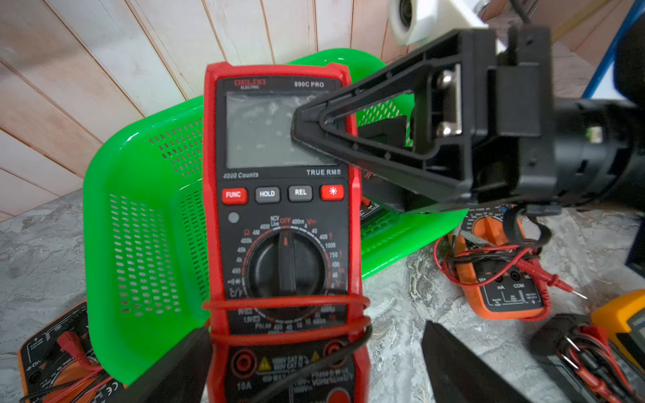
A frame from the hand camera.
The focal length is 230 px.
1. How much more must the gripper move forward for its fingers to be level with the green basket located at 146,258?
Along the gripper's pointing direction, the green basket located at 146,258 lies ahead of the fingertips by 14.3 centimeters.
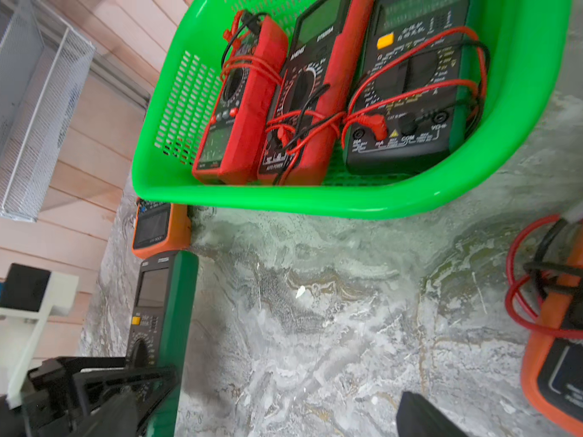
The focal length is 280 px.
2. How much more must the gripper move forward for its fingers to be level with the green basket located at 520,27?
Along the gripper's pointing direction, the green basket located at 520,27 lies ahead of the fingertips by 9.2 centimeters.
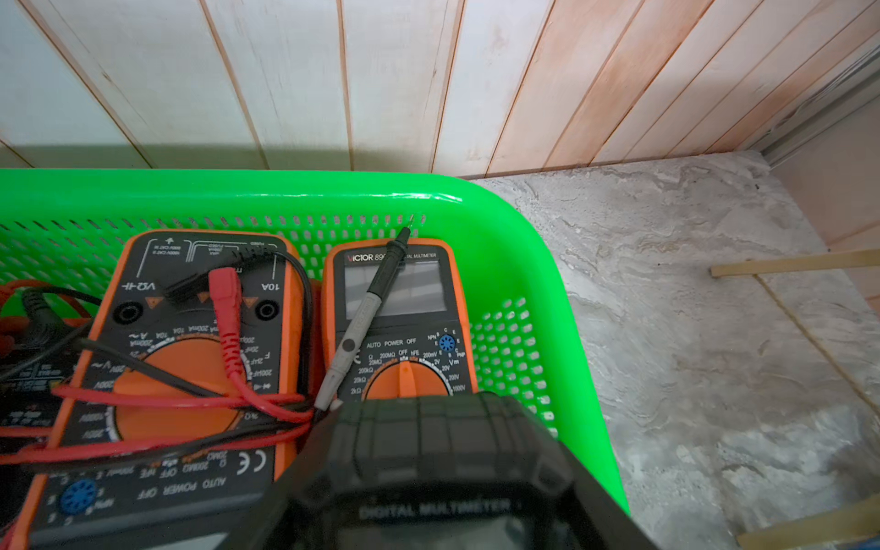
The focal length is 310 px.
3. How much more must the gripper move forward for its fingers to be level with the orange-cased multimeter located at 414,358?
Along the gripper's pointing direction, the orange-cased multimeter located at 414,358 lies ahead of the fingertips by 6.2 centimeters.
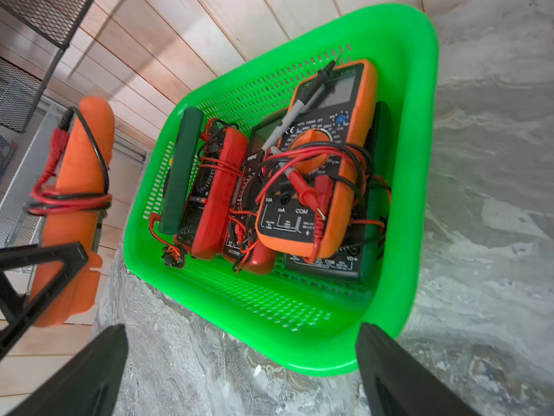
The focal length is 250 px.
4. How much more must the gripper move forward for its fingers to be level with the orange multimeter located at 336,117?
Along the gripper's pointing direction, the orange multimeter located at 336,117 lies ahead of the fingertips by 16.0 centimeters.
